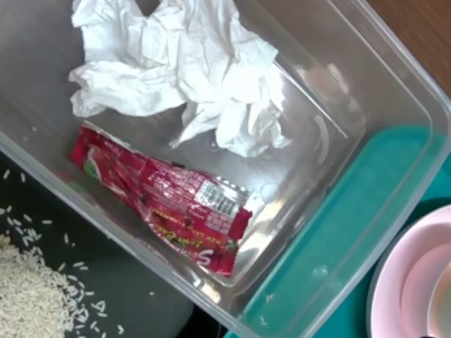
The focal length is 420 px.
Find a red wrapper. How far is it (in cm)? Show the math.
Pixel: (189, 204)
Edge pixels: (71, 153), (241, 238)
Size in pixels = √((241 − 71)² + (238 − 153)²) = 190 px
Physical size ≈ 13.1 cm
Distance from the camera = focal length × physical size ÷ size in pixels = 420 × 13.1 ÷ 190 = 29.0 cm
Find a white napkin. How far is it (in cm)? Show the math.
Pixel: (177, 57)
Edge pixels: (86, 63), (273, 63)
Size in pixels = 273 − 86 = 187 px
Physical size ≈ 12.0 cm
Distance from the camera = focal length × physical size ÷ size in pixels = 420 × 12.0 ÷ 187 = 27.0 cm
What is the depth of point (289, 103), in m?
0.330
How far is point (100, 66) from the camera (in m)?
0.268
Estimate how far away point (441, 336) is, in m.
0.306
